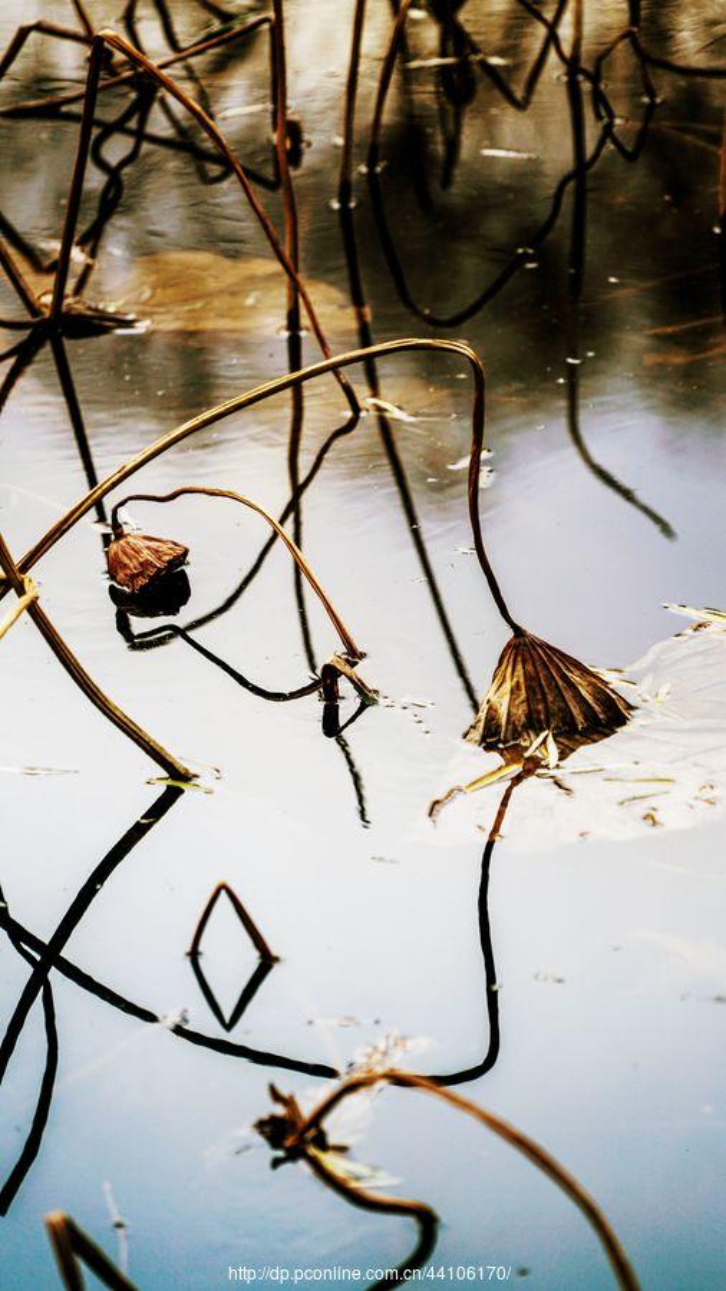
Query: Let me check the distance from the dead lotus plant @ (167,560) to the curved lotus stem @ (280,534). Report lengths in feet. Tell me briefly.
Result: Close to 0.6 ft.
